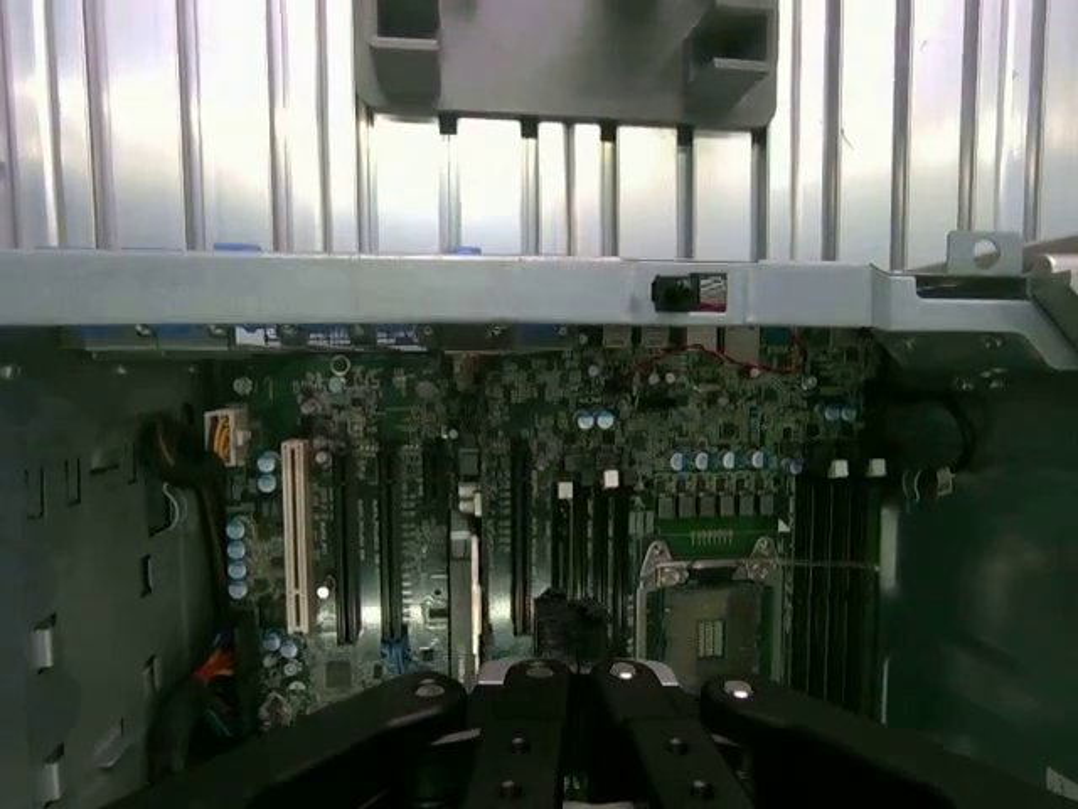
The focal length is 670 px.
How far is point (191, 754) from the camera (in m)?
0.249
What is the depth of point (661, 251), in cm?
33.7
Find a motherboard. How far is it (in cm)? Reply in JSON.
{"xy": [578, 501], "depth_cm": 31.7}
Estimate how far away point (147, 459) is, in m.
0.238
